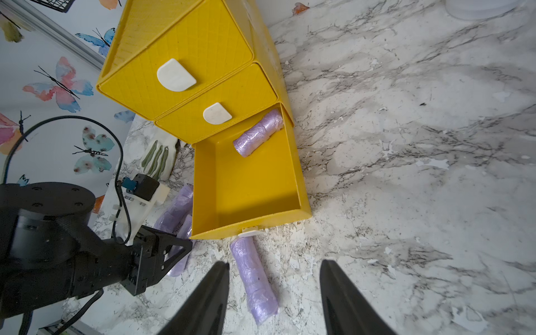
required lateral move for the pulled-out bottom drawer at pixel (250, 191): Left.
the purple roll at pixel (259, 133) along-axis offset from the fingertips: 260 millimeters.
the purple roll at pixel (259, 133) lateral displacement from the jaws: 19 millimeters left.
